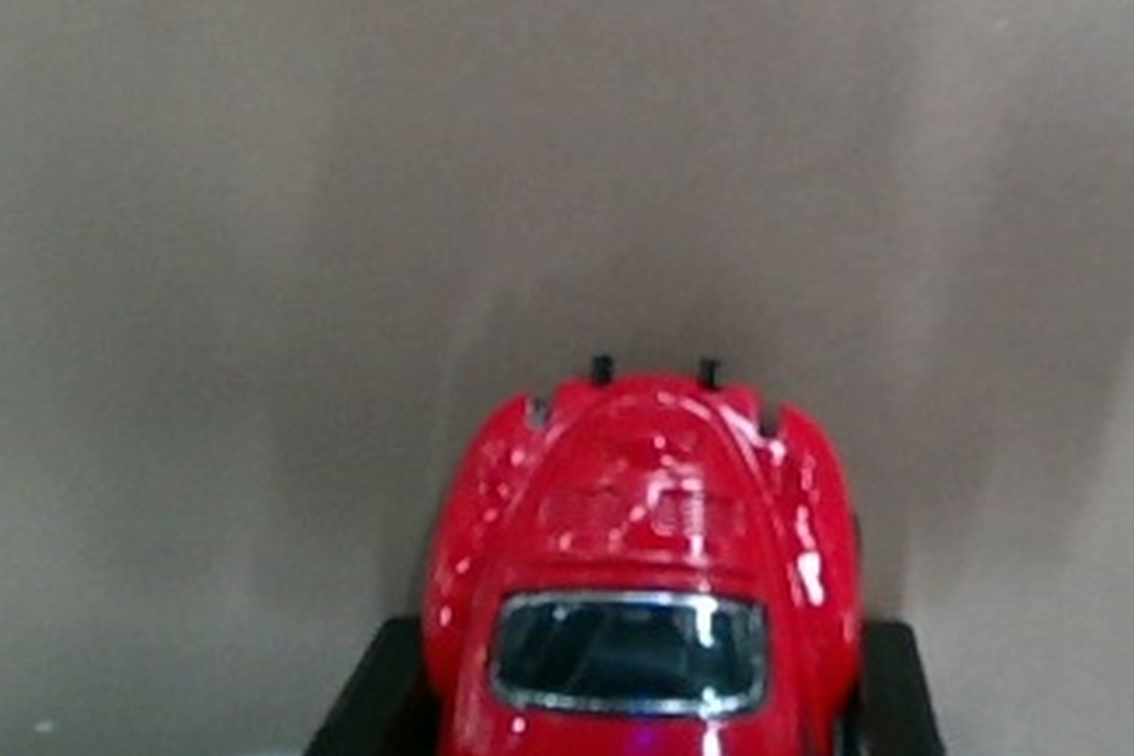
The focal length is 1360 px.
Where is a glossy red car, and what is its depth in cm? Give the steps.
Location: (645, 558)
Opposite edges: (442, 701), (845, 701)
Size in pixels = 845 - 442 = 403 px
True size ≈ 4.0 cm
Depth = focal length × true size / size in pixels = 1360 × 4.0 / 403 = 13.5 cm
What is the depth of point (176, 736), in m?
0.160
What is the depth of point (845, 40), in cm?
15.0
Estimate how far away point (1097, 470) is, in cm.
15.7
